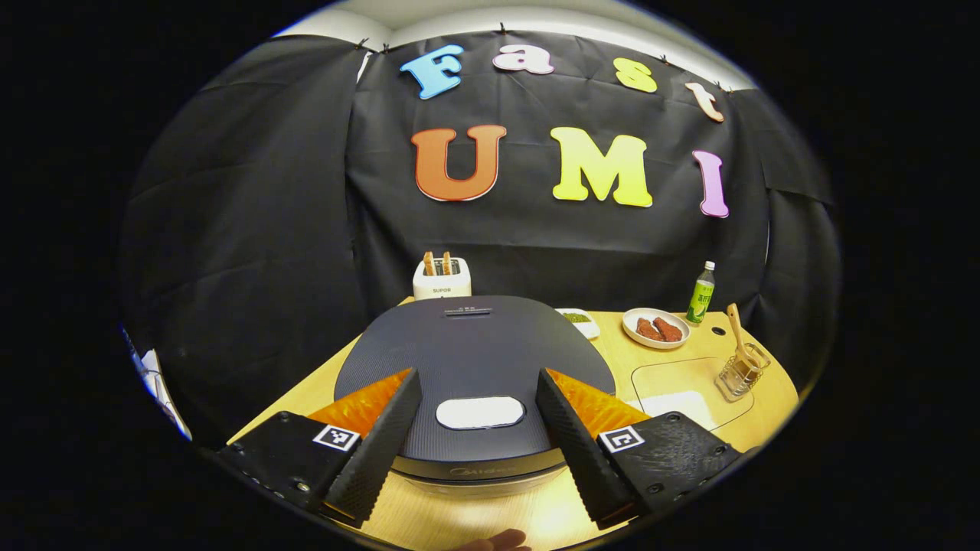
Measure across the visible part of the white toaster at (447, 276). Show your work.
Physical span ≈ 12.1 cm
Opposite edges: (413, 280), (470, 275)
Span in pixels = √((470 - 413)² + (280 - 275)²) = 57 px
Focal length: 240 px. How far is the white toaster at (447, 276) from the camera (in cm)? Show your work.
Depth = focal length × physical span / span in pixels = 240 × 12.1 / 57 = 50.9 cm
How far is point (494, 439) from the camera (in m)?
0.105
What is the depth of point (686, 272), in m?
0.645
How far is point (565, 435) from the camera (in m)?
0.087
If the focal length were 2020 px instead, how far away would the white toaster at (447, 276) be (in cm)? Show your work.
Depth = focal length × physical span / span in pixels = 2020 × 12.1 / 57 = 428.8 cm
